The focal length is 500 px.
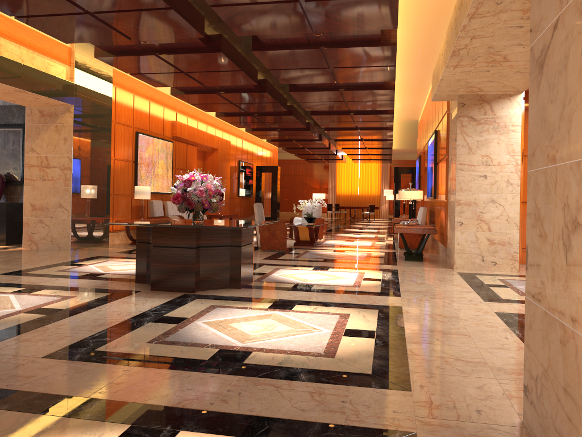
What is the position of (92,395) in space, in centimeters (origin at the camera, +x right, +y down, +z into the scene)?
(-103, 102, 262)

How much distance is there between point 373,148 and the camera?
21562 millimetres

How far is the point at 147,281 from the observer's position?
5977mm

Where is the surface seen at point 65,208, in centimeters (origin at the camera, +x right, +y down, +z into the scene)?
(-427, 19, 953)

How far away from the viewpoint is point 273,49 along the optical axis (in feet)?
24.9

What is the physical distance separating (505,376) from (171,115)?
12.3 metres

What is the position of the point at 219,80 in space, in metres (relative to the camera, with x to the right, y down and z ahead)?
(-1.37, -2.24, 9.58)

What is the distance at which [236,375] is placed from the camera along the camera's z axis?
296 centimetres

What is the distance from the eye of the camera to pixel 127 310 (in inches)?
181

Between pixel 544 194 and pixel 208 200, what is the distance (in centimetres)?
444

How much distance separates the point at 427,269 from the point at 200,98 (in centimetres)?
642

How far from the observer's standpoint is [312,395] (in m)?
2.68

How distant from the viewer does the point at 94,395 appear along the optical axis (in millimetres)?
2617

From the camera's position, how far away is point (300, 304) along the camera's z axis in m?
5.02

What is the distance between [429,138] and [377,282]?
7.39 metres

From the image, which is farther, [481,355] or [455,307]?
[455,307]

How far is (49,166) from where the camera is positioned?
31.5ft

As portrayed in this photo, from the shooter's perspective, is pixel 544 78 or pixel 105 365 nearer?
pixel 544 78

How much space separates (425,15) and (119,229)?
7725 mm

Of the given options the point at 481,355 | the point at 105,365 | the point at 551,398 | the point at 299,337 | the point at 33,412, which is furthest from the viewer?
the point at 299,337

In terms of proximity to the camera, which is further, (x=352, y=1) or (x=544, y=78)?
(x=352, y=1)

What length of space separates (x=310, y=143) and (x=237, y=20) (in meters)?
13.6

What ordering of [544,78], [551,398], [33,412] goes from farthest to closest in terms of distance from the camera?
1. [33,412]
2. [544,78]
3. [551,398]
